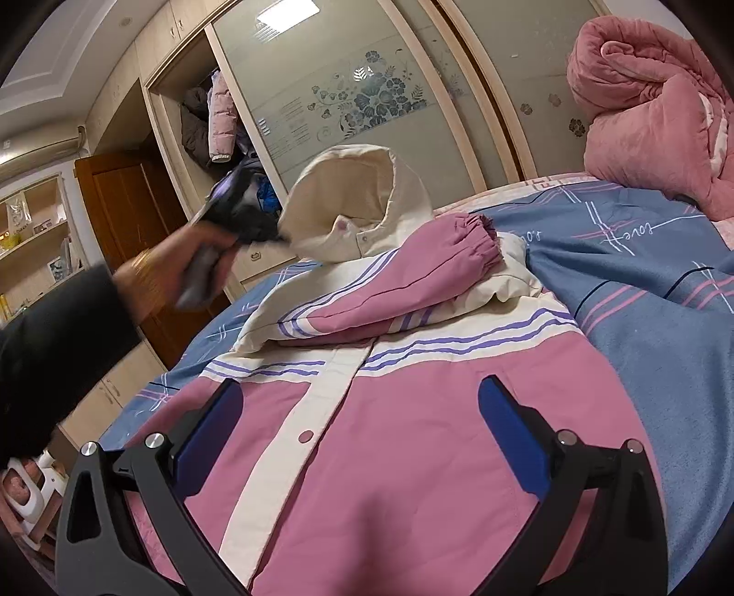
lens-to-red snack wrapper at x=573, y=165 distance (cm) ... can't see any red snack wrapper
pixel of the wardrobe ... x=367, y=91
